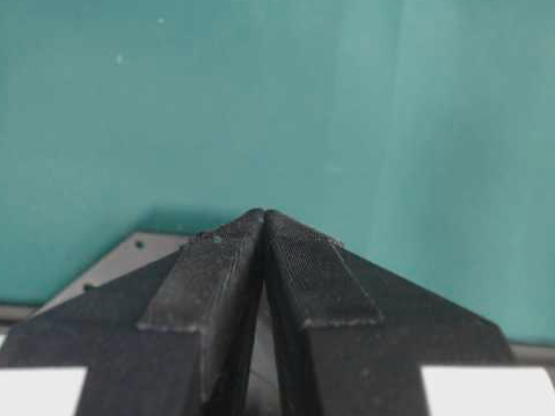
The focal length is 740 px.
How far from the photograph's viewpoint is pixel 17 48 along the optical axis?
1.331 ft

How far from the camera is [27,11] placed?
402 mm

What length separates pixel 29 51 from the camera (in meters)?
0.41

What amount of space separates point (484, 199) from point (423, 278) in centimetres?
6.0

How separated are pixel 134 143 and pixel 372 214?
14.7 cm

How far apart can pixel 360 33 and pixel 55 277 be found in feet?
0.75

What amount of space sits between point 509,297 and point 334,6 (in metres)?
0.21

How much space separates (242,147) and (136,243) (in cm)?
8.3

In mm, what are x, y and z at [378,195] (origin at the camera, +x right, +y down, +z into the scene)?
(60, -8, 442)

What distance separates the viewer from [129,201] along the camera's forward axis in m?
0.43

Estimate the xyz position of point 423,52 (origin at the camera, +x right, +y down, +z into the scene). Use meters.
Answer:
(0.084, -0.090, 0.427)

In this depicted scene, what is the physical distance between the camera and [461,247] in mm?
453

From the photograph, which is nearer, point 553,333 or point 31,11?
point 31,11

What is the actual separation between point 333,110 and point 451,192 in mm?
88

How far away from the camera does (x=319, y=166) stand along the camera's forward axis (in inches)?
17.13

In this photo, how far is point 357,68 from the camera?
0.42 meters

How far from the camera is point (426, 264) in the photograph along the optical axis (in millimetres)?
454

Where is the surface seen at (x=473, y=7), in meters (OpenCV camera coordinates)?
(0.112, -0.115, 0.424)

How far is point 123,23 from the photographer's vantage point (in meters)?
0.41
